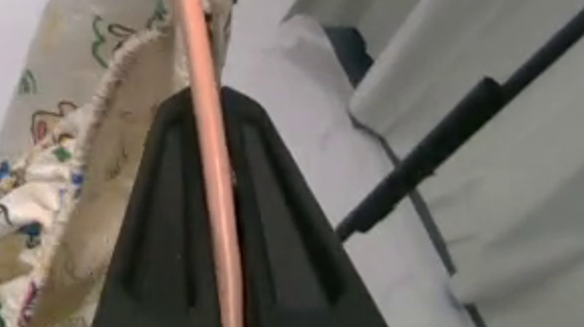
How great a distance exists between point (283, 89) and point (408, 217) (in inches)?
19.41

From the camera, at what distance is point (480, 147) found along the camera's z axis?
1757 millimetres

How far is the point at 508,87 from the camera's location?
81.2cm

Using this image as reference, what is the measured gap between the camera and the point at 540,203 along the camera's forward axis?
61.56 inches

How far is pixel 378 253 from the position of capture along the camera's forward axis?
168.2 centimetres

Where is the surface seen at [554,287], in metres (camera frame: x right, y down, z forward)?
(0.557, 0.269, 1.585)

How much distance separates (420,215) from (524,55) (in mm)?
486

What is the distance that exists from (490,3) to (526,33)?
11.8 centimetres

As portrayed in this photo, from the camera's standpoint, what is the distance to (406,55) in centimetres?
181.1

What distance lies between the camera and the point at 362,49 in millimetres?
2171

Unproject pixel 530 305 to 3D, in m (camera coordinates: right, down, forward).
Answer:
(0.518, 0.316, 1.615)

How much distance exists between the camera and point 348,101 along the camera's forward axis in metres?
2.033

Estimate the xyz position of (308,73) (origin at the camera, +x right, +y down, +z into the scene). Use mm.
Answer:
(40, -277, 2034)

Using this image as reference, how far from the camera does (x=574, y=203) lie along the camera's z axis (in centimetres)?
152.9

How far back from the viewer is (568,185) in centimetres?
152.5
